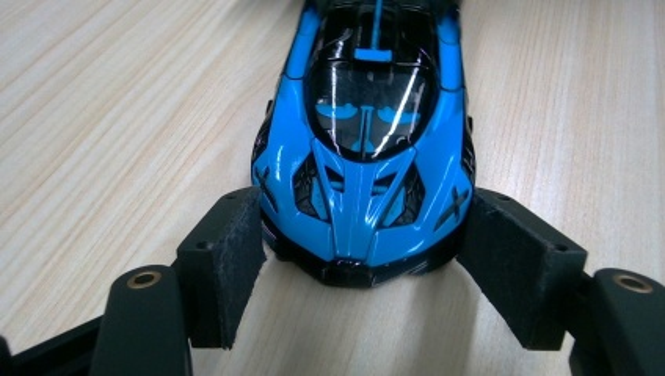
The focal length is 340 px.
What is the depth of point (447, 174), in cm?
8.8
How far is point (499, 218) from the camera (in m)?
0.077
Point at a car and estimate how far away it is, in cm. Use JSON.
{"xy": [363, 159], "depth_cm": 9.1}
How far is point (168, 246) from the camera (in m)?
0.117
